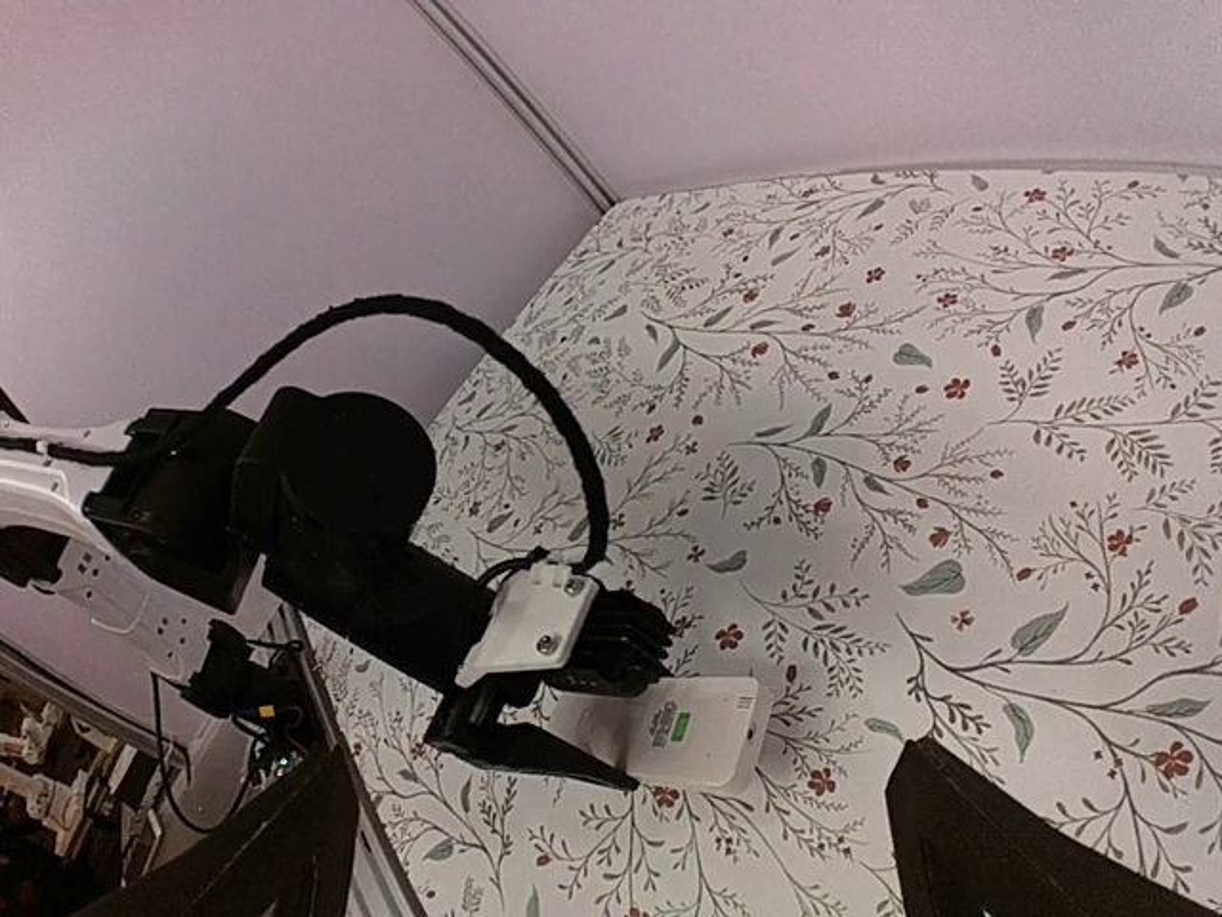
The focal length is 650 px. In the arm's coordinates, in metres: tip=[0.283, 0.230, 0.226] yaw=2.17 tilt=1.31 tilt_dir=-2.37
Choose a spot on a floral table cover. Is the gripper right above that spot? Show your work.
Floral table cover: pixel (902, 415)
Spot straight below the gripper: (902, 891)
Offset right in the picture ≈ 0.074 m
Offset up in the picture ≈ 0.254 m
Picture right, in the arm's axes = (cos(yaw), sin(yaw)) = (cos(2.17), sin(2.17)) = (-0.564, 0.826)
Picture up, in the arm's axes = (-sin(yaw), cos(yaw)) = (-0.826, -0.564)
Move = offset right × picture right + offset up × picture up = 0.074 × (-0.564, 0.826) + 0.254 × (-0.826, -0.564) = (-0.252, -0.082) m
Goal = tip + move = (0.283, 0.230) + (-0.252, -0.082) = (0.031, 0.148) m
Length of the move = √((-0.252)² + (-0.082)²) = 0.265 m
Lined up (within 0.02 m)? 0.265 ≥ 0.02, so no
